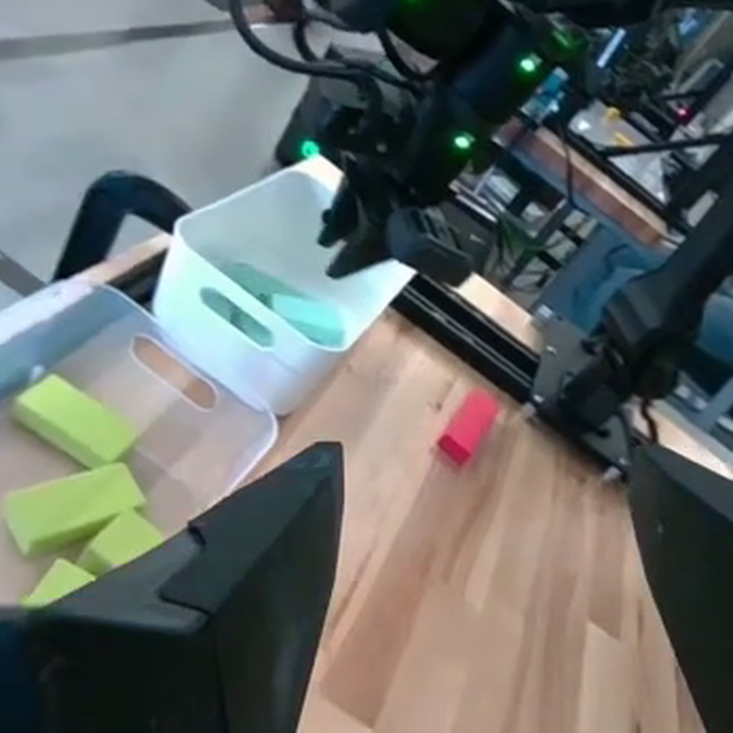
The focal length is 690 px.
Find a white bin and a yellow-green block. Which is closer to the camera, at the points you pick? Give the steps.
White bin: at (256, 229), depth ≈ 56.2 cm
Yellow-green block: at (60, 412), depth ≈ 36.9 cm
Compare the depths: 36.9 < 56.2
Closer to the camera: yellow-green block
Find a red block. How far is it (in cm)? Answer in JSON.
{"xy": [467, 427], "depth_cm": 58.2}
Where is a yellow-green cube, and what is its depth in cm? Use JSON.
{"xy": [129, 535], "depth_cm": 32.8}
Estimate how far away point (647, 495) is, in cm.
10.1
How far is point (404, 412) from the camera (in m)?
0.569
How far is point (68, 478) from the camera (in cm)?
34.5
